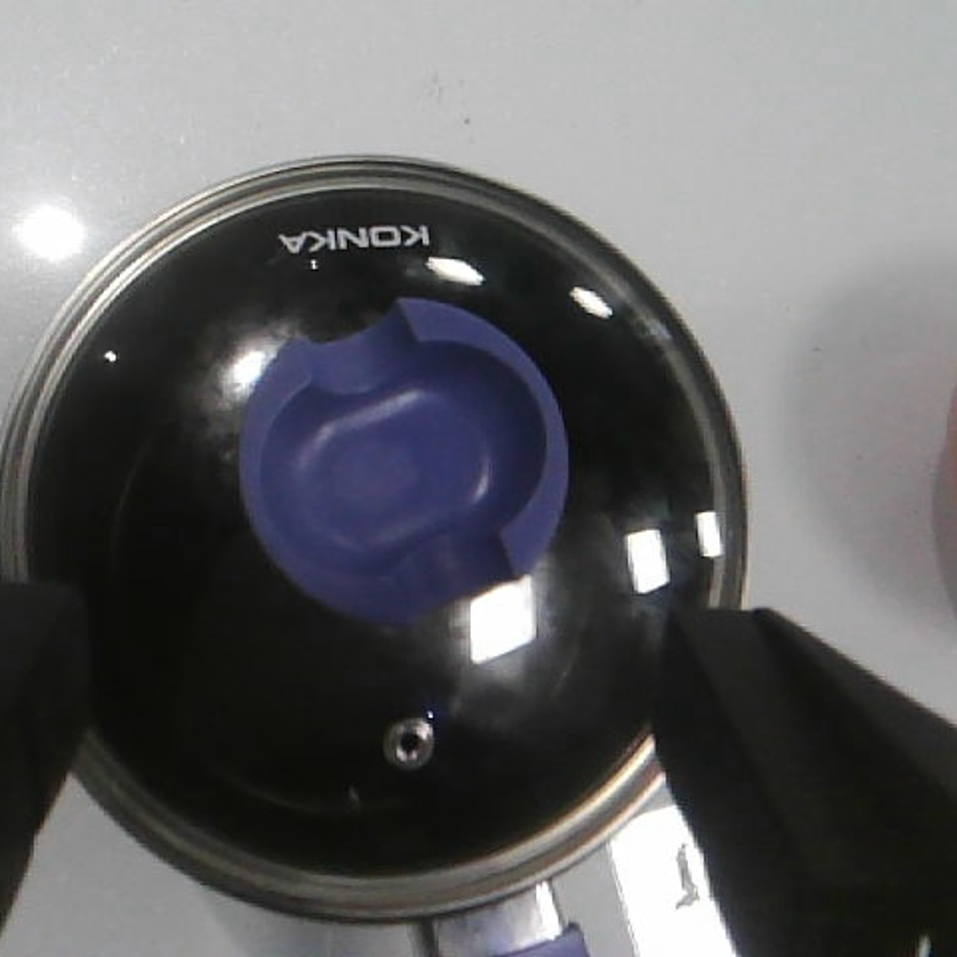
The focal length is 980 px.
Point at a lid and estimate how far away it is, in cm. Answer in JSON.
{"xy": [371, 453], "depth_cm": 18.1}
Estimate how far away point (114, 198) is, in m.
0.33
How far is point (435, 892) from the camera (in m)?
0.21
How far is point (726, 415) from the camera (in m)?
0.24
